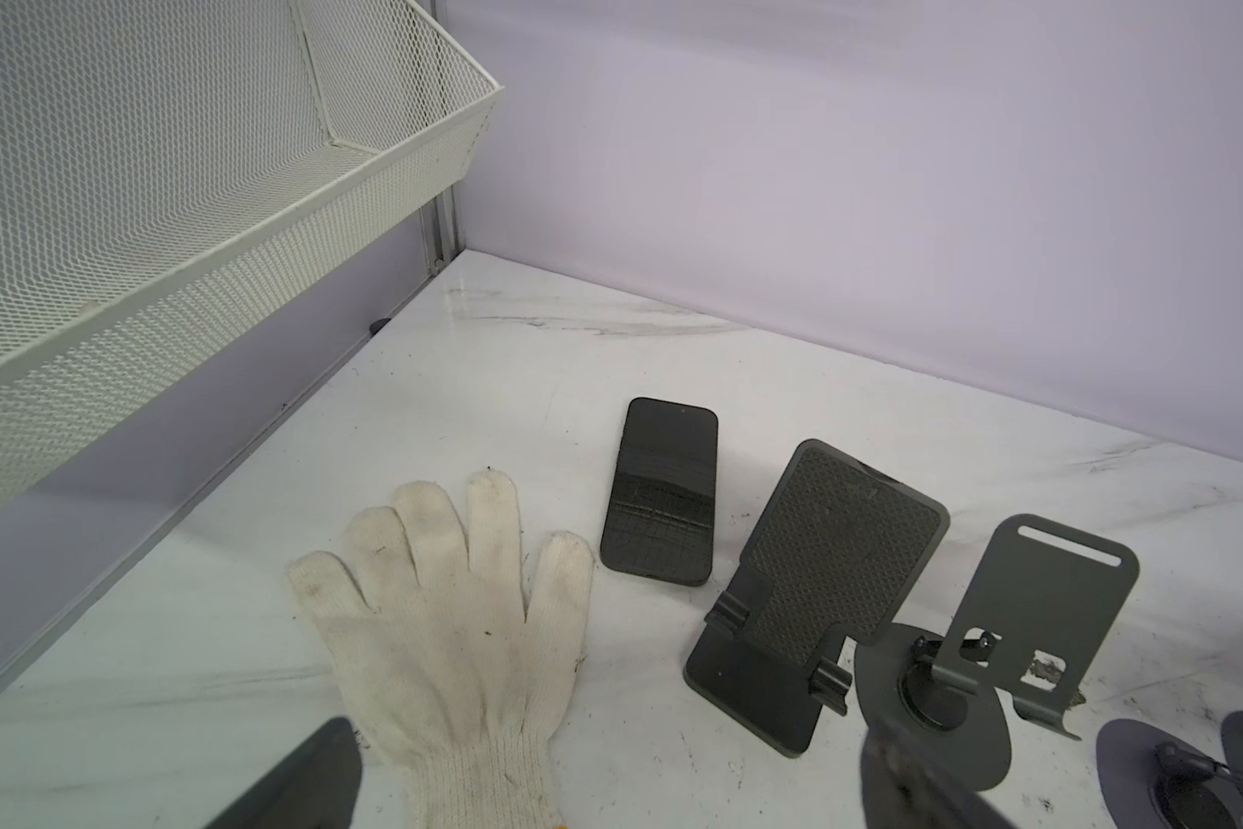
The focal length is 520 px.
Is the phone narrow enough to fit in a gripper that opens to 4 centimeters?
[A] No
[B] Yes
A
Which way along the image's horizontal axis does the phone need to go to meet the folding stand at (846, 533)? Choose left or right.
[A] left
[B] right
B
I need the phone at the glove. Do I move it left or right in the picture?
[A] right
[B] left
B
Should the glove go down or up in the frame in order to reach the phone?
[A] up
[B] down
A
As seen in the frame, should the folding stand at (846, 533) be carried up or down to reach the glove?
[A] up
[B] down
B
